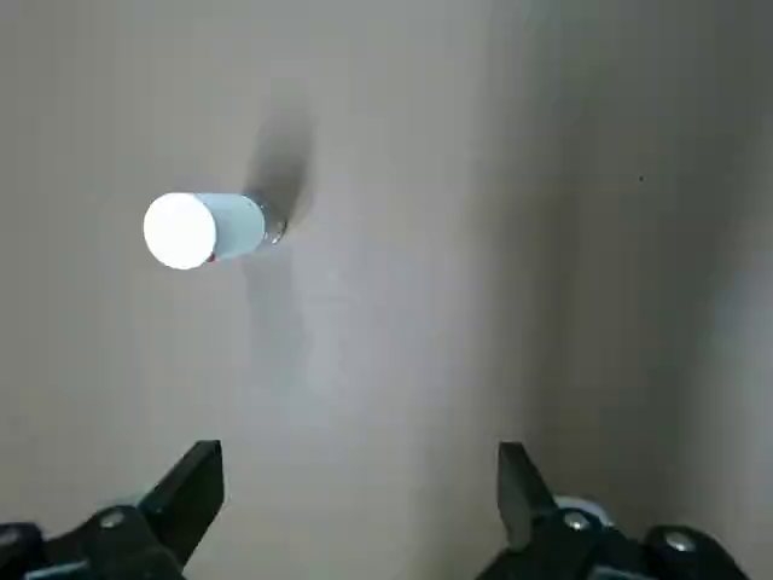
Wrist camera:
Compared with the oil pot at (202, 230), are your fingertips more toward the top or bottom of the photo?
Bottom.
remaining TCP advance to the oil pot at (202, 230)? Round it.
0.21 m.
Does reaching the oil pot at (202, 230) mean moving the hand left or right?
Left.
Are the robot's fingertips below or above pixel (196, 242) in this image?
Below.
